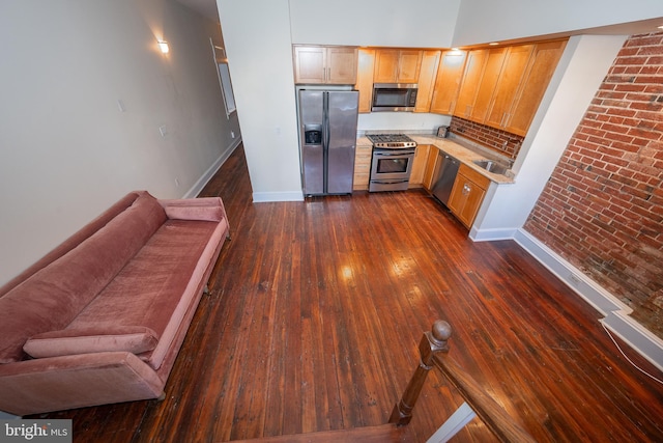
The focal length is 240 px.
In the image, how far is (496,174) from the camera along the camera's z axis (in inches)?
115

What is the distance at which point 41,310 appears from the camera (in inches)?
57.4

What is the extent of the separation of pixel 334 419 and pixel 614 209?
301 centimetres

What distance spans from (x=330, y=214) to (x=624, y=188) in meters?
3.08

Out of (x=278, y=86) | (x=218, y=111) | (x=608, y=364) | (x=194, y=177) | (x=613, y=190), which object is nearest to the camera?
(x=608, y=364)

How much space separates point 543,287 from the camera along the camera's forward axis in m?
2.51

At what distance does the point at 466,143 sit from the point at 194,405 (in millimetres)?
4707

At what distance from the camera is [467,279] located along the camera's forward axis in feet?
8.54

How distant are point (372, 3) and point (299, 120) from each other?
5.98ft

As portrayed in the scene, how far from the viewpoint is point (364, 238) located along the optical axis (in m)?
3.22

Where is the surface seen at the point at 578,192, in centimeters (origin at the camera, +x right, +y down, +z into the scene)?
(258, -30, 248)

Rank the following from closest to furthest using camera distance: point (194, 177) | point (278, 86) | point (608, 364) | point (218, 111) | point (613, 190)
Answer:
point (608, 364)
point (613, 190)
point (278, 86)
point (194, 177)
point (218, 111)

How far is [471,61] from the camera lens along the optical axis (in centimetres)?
344

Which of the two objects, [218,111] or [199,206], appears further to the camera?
[218,111]

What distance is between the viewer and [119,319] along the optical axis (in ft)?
5.46

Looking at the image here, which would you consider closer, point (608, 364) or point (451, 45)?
point (608, 364)

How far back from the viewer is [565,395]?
167cm

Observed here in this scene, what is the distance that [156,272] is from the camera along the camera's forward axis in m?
2.05

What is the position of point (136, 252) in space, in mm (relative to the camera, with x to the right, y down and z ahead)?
(-1838, 293, 2242)

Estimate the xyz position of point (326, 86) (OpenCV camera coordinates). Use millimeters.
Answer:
(-76, -2199, 3889)

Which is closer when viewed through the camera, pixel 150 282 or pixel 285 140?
pixel 150 282

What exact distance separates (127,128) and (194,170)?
1573 mm

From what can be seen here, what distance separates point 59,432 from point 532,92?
15.6 feet
